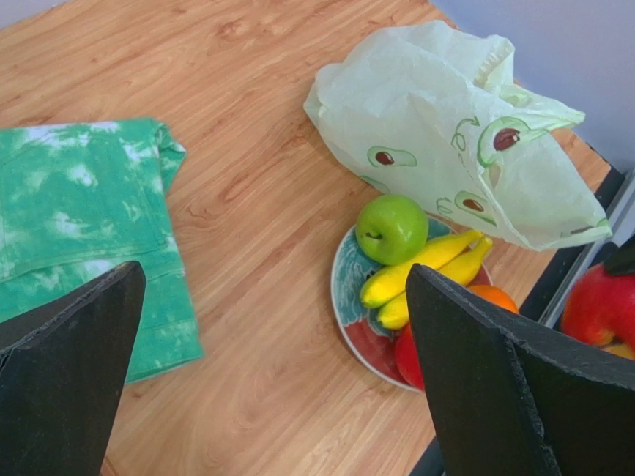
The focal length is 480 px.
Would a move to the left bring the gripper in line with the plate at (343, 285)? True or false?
False
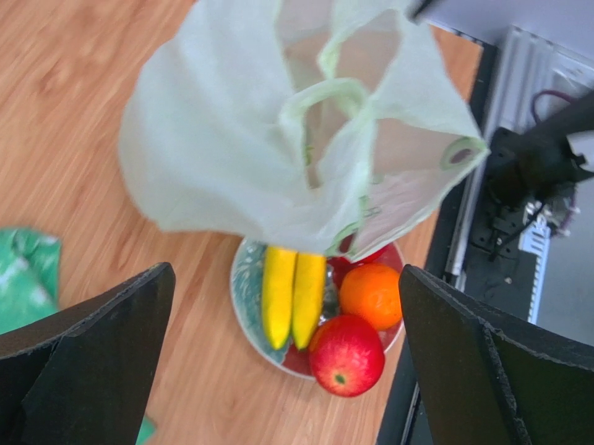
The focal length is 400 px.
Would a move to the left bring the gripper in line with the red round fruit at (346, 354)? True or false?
False
